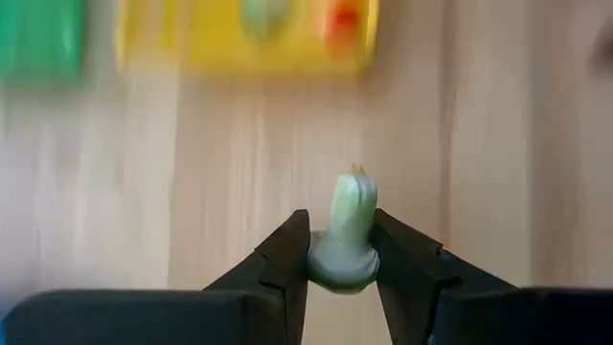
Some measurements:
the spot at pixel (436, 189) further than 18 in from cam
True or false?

False

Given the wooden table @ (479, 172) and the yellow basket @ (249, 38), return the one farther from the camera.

yellow basket

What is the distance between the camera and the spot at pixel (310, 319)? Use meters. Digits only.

0.199

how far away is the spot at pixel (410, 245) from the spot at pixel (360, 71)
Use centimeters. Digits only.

15.6

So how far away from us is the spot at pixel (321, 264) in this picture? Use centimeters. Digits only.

8.9

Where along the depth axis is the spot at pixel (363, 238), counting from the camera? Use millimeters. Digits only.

91

